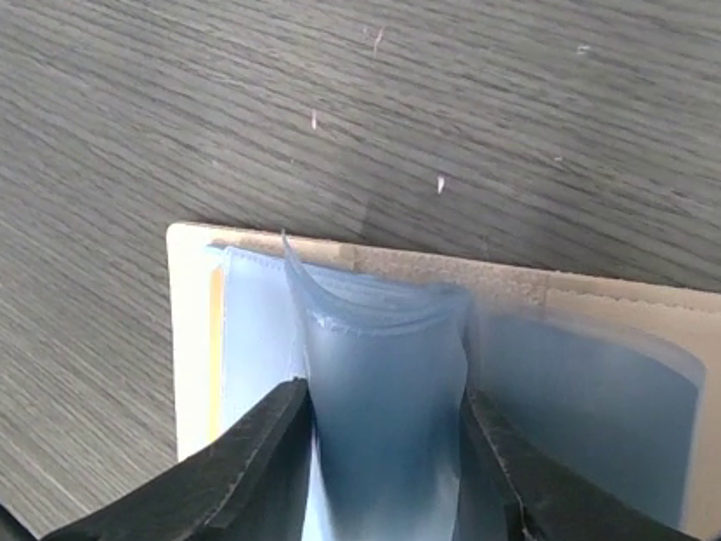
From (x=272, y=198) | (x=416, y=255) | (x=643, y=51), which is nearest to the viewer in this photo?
(x=643, y=51)

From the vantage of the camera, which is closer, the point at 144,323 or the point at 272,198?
the point at 272,198

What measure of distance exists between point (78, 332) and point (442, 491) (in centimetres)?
13.5

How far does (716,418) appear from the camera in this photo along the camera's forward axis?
123 mm

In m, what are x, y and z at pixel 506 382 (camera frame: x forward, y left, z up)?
(0.145, -0.029, -0.022)

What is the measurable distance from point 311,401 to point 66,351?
0.393 ft

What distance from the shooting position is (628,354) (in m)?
0.13

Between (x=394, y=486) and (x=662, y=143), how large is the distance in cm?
8.0

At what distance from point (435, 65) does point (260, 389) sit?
0.09 metres

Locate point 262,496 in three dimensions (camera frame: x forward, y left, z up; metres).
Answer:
(0.098, 0.013, -0.030)

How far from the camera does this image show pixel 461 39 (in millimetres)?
144

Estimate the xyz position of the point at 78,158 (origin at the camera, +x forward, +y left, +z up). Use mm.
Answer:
(219, 80, 32)

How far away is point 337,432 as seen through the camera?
0.14m

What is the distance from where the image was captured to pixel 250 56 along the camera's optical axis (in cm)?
17.6

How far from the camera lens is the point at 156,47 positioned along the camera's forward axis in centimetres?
19.5

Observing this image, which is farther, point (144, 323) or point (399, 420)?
point (144, 323)

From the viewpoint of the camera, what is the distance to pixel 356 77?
6.29 inches

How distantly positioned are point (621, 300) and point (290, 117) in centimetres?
8.4

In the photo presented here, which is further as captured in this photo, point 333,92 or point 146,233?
point 146,233

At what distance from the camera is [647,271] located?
0.13 metres

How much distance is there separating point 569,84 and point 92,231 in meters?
0.14

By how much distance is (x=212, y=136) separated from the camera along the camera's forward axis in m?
0.19

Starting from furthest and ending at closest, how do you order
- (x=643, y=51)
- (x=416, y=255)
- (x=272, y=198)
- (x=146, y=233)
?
(x=146, y=233)
(x=272, y=198)
(x=416, y=255)
(x=643, y=51)
